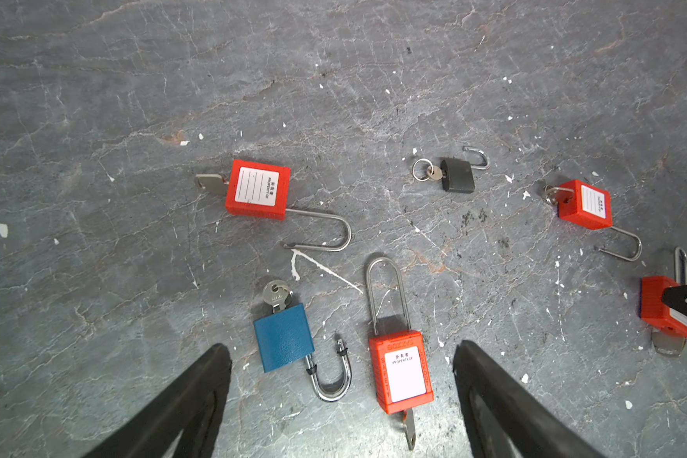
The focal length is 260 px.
**Question:** Splitting the picture with one vertical line so the tall red padlock located at (401, 370) and the blue padlock located at (284, 339) land on different sides, which side gets the tall red padlock located at (401, 370): right or left? Answer in JSON.
**Answer:** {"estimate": "right"}

**Question:** If this image had been mistakenly mirrored left-to-right, on which side of the tall red padlock located at (401, 370) would the blue padlock located at (284, 339) appear, right or left? Answer in JSON.
**Answer:** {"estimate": "right"}

